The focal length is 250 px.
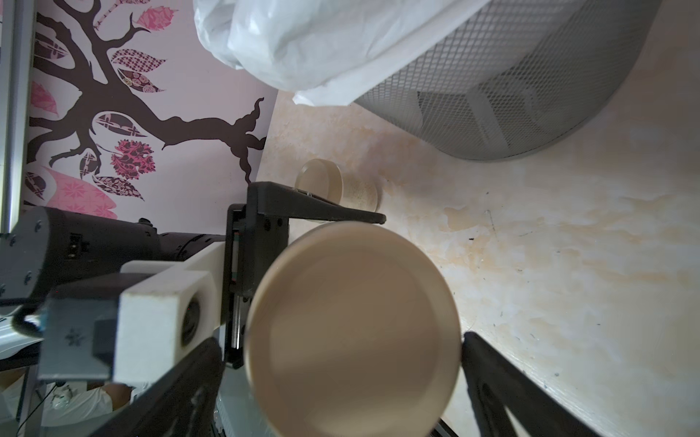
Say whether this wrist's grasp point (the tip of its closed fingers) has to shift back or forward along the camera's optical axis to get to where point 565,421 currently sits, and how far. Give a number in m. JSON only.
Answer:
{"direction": "back", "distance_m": 0.039}

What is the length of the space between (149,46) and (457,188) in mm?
662

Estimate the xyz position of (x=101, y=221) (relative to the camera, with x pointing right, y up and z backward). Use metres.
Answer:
(-0.160, -0.008, -0.163)

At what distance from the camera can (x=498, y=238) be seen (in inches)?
10.89

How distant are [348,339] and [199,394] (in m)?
0.053

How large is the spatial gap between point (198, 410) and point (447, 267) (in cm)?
29.4

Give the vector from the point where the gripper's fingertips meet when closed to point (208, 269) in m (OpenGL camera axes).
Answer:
(-0.074, 0.020, -0.039)

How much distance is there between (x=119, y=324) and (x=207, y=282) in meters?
0.029

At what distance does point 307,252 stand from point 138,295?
5.7 cm

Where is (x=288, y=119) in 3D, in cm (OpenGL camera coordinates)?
(-13.1, 21.3, -61.5)

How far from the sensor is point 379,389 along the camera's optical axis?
88 millimetres

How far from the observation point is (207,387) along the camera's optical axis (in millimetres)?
86

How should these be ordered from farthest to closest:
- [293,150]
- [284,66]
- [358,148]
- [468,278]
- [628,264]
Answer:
1. [293,150]
2. [358,148]
3. [468,278]
4. [628,264]
5. [284,66]

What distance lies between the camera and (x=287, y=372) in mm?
88

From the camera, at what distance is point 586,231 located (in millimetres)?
229

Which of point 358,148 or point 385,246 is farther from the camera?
point 358,148

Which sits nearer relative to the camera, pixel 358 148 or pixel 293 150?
pixel 358 148

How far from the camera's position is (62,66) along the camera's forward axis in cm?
45.3

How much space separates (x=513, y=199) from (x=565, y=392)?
0.175 meters

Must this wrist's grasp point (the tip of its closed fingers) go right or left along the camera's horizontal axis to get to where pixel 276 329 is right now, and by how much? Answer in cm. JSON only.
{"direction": "left", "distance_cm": 2.4}

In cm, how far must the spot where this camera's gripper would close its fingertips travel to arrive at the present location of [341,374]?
0.8

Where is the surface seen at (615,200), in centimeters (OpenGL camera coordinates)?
(24.4, 0.8, -21.8)

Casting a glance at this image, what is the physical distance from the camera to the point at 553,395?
0.232 metres

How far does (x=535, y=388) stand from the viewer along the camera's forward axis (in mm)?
66

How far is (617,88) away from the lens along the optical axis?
0.223 meters

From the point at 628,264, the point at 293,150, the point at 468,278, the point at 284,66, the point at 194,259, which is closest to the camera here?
the point at 284,66

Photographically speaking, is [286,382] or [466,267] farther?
[466,267]
